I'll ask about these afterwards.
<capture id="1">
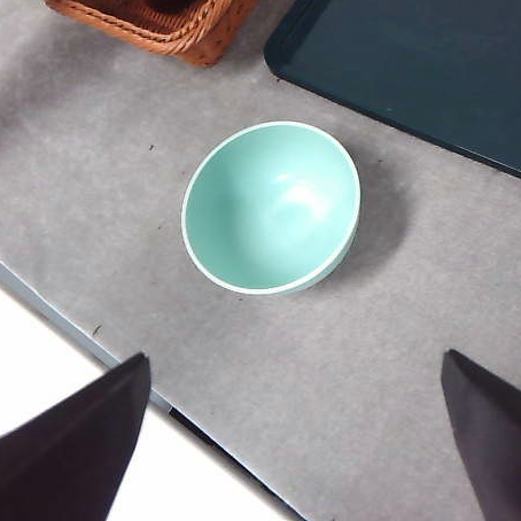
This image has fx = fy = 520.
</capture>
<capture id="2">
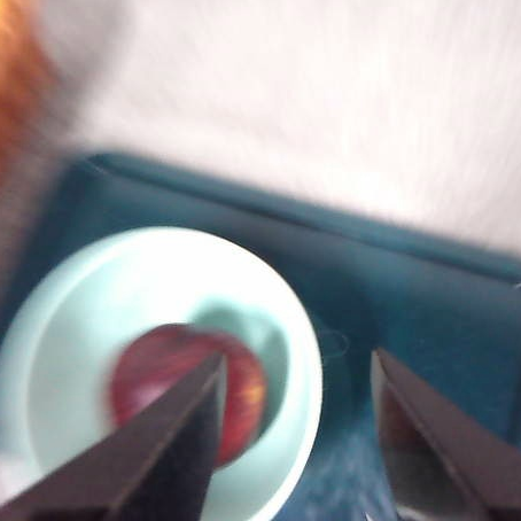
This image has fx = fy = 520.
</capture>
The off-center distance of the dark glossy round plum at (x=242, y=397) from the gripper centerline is two centimetres to the left.
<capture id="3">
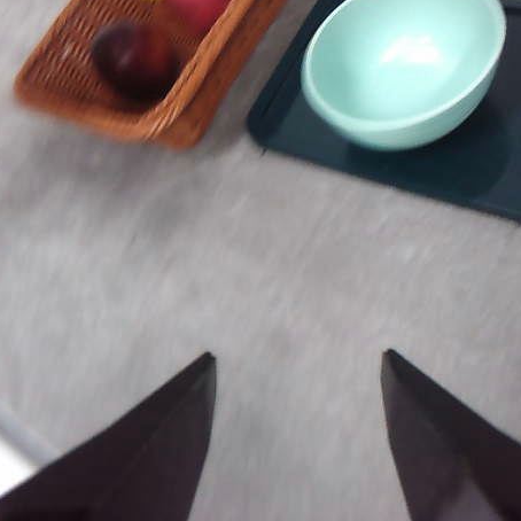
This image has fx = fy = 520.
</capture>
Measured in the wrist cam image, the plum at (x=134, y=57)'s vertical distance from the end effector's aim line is six centimetres up.
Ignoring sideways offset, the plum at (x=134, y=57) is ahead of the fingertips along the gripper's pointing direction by thirty-four centimetres.
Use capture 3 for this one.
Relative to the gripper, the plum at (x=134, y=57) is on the left.
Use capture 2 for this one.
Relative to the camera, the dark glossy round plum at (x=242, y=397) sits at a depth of twenty centimetres.
